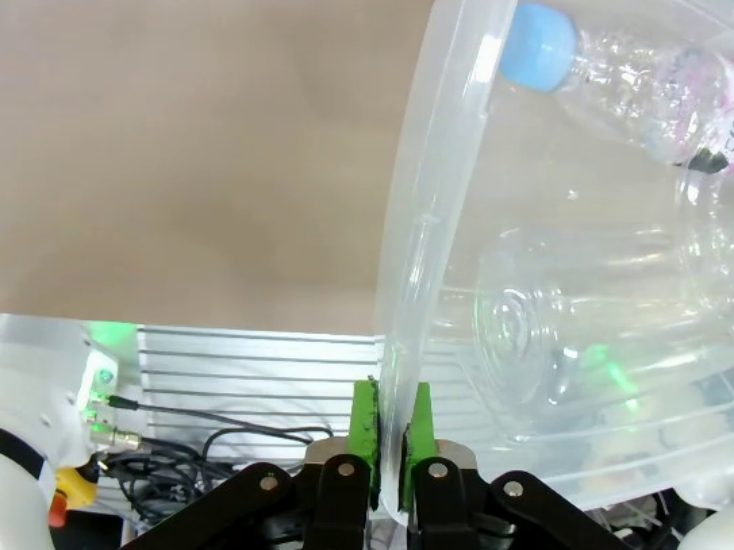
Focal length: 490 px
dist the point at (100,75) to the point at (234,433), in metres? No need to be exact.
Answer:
distance from the point at (100,75) to the point at (234,433) is roughly 0.47 m
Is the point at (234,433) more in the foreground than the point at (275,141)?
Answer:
No.
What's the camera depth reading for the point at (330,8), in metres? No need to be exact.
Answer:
The depth at the point at (330,8) is 0.26 m.
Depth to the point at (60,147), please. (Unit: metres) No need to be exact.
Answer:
Measured from the camera, the point at (60,147) is 0.26 m away.
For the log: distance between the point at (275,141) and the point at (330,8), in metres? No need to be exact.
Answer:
In the real scene, the point at (275,141) and the point at (330,8) are separated by 0.09 m, point to point.
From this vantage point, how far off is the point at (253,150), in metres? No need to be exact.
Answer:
The point at (253,150) appears at a camera distance of 0.29 m.
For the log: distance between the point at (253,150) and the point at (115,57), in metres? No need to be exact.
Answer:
As the crow flies, the point at (253,150) to the point at (115,57) is 0.10 m.
